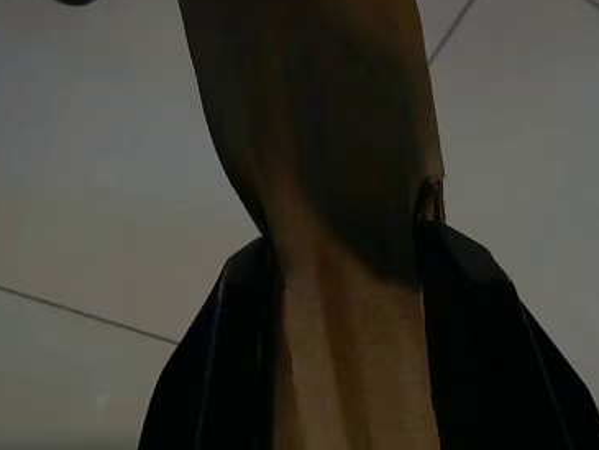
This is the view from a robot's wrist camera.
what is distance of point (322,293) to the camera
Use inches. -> 4.3 inches
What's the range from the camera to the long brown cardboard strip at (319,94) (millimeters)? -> 101 millimeters
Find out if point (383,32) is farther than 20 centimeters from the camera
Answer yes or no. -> no
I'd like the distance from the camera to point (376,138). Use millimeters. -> 103 millimeters
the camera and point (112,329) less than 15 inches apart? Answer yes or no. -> no
